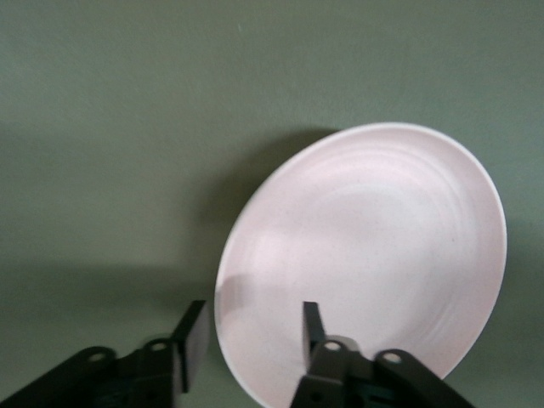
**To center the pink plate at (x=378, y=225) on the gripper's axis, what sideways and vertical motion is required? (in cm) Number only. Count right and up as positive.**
(7.6, 4.7)

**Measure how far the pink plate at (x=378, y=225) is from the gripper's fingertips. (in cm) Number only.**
10.1

